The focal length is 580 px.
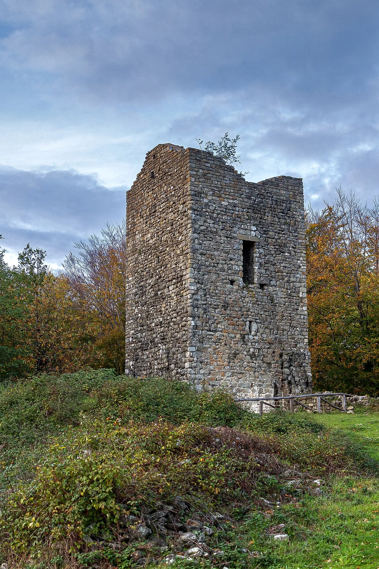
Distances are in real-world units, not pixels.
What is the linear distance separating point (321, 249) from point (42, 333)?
1554cm

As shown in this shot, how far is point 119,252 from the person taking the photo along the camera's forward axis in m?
36.6

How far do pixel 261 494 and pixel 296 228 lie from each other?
12.8 meters

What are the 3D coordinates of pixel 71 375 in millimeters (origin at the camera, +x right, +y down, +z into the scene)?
(-2745, 2142, 13649)

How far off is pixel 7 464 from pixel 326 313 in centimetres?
2151

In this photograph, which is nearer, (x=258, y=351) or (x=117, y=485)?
(x=117, y=485)

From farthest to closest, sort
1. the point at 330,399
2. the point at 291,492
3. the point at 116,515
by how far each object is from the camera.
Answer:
the point at 330,399, the point at 291,492, the point at 116,515

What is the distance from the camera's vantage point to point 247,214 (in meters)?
18.6

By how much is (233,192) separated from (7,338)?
36.1 feet

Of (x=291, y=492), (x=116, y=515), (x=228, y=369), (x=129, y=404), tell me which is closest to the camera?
(x=116, y=515)

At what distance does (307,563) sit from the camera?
5.75m

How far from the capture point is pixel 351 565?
219 inches

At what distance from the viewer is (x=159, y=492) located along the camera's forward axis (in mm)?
6567

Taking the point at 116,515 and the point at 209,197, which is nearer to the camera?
the point at 116,515

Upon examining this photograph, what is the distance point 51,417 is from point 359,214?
2652 centimetres

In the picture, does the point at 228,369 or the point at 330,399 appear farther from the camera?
the point at 330,399

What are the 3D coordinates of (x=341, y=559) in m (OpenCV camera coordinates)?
(1.58, 2.87, 5.74)

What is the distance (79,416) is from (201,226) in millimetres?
8377

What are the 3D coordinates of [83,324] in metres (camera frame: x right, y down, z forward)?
(-4.53, 1.76, 25.29)

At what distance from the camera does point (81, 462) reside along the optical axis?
6.55 m

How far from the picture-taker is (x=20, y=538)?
604cm

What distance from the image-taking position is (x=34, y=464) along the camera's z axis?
7647 millimetres

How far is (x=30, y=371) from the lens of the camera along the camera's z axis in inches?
887
